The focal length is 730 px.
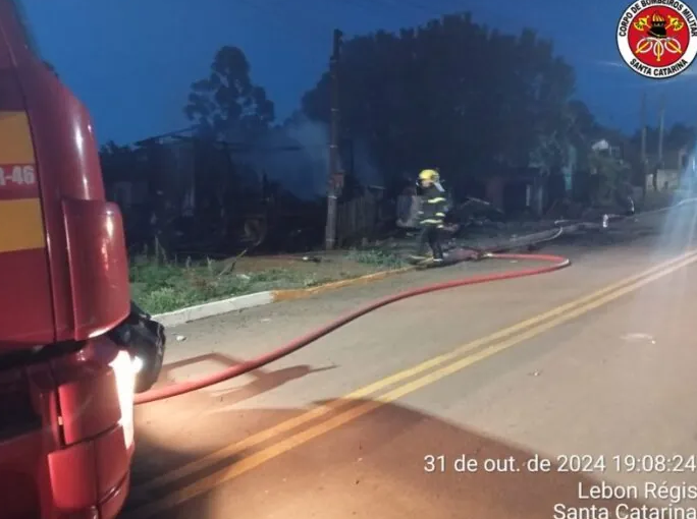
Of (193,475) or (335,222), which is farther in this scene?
(335,222)

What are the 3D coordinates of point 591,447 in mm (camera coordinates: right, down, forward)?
(1484, 1148, 4445)

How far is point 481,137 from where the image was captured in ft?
92.3

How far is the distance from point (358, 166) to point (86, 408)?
92.4 ft

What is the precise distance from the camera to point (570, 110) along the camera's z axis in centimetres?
3275

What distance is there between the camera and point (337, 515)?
3.68 m

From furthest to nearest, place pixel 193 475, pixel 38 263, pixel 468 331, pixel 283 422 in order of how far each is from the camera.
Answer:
1. pixel 468 331
2. pixel 283 422
3. pixel 193 475
4. pixel 38 263

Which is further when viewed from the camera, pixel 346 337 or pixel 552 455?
pixel 346 337

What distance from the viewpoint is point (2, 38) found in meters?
2.29

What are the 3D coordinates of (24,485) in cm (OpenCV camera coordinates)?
(-99, 69, 222)

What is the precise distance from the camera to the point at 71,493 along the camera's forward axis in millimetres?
2293

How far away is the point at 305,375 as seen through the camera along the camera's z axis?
6.25 metres

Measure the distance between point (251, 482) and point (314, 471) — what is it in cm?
37

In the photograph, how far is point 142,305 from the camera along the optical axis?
930 centimetres

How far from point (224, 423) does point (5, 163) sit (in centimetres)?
323

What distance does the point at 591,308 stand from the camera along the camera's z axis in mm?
8781

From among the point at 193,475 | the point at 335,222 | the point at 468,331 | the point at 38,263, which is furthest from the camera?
the point at 335,222

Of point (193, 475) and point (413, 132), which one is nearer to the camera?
point (193, 475)

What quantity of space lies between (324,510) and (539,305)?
5888mm

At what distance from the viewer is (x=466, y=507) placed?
3768mm

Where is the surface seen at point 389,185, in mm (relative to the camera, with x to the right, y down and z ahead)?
(1493, -2673, 26344)

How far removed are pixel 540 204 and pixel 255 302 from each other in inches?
971

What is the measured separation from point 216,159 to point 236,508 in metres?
19.3
